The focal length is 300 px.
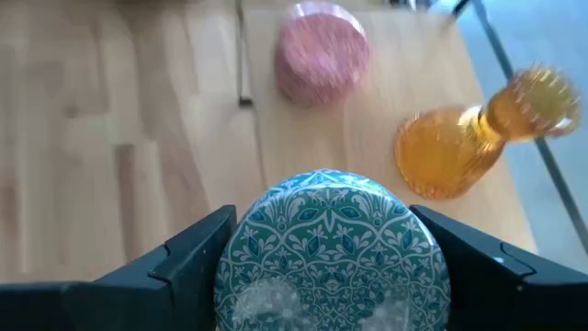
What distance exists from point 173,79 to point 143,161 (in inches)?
4.25

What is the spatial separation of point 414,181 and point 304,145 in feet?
0.273

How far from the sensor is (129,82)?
35.0 centimetres

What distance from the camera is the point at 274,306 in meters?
0.076

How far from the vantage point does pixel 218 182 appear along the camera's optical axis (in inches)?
13.25

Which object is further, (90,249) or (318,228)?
(90,249)

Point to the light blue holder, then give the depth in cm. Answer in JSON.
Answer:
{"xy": [333, 248], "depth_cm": 7.4}

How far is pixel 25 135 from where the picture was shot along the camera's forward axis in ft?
1.019

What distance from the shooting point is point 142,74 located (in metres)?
0.356

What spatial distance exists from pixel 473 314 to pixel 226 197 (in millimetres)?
289

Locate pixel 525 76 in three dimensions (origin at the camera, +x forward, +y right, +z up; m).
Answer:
(0.153, 0.118, 0.047)

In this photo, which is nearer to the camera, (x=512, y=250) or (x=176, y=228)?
(x=512, y=250)

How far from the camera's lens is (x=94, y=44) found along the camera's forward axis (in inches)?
13.95

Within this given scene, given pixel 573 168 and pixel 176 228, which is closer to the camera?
pixel 176 228

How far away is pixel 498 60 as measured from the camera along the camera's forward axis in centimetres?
162.6

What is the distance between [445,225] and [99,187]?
13.33 inches

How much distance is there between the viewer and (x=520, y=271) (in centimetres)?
6.1

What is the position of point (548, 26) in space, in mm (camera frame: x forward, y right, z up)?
(1800, 1522, 860)
